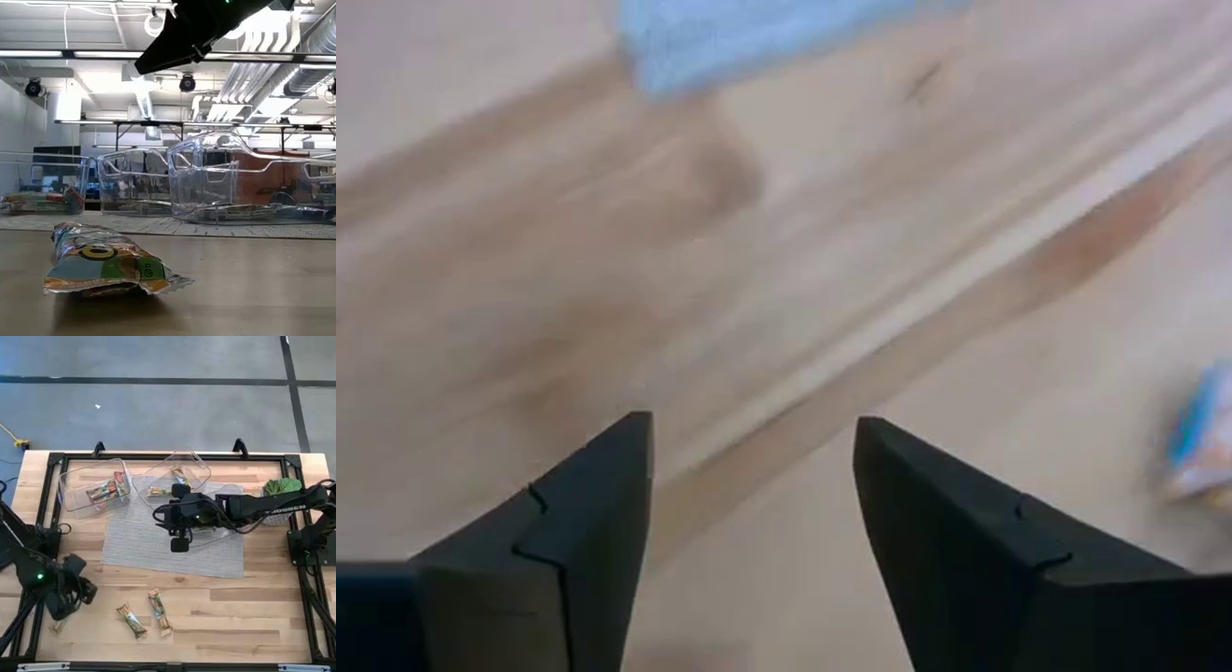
Is the gap between the fingertips and the bar at (1229, 429) smaller than 26 cm?
Answer: yes
